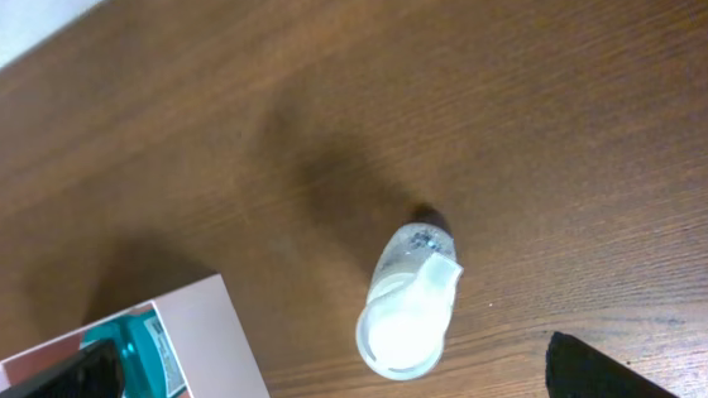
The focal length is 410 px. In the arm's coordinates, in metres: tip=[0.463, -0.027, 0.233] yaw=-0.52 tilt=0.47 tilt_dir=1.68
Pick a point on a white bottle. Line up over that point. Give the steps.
White bottle: pixel (408, 317)
Where the gripper would land: (407, 241)
Error right in the image ≈ 0.014 m
Error up in the image ≈ -0.010 m
Image right, in the arm's axes = (cos(yaw), sin(yaw)) = (cos(-0.52), sin(-0.52)) = (0.868, -0.497)
Image up, in the arm's axes = (-sin(yaw), cos(yaw)) = (0.497, 0.868)
Move = error right * image right + error up * image up = 0.014 * (0.868, -0.497) + (-0.010) * (0.497, 0.868) = (0.007, -0.016) m
Goal = tip + move = (0.463, -0.027) + (0.007, -0.016) = (0.470, -0.043) m
Length of the move = sqrt(0.007^2 + (-0.016)^2) = 0.017 m
Lined up before moving (within 0.02 m)? 0.017 < 0.02, so yes
